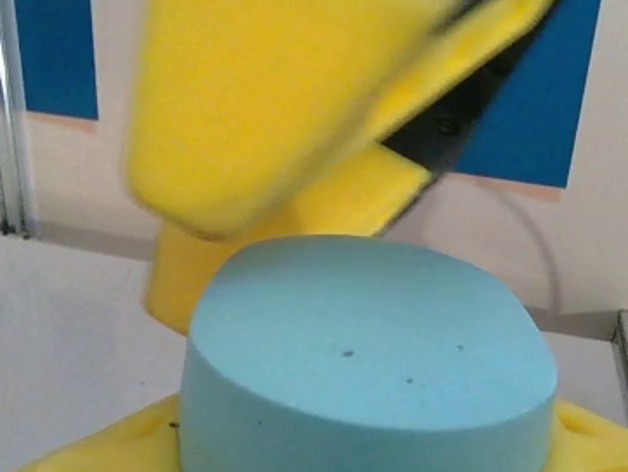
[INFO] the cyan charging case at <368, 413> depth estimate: 63 mm
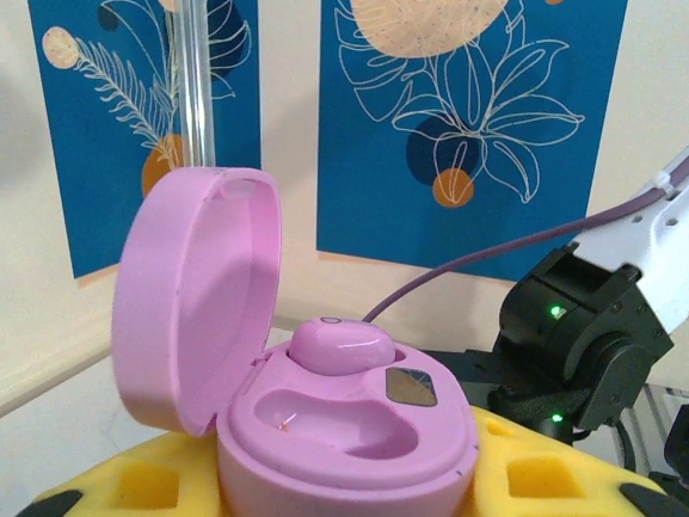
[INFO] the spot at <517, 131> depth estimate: 666 mm
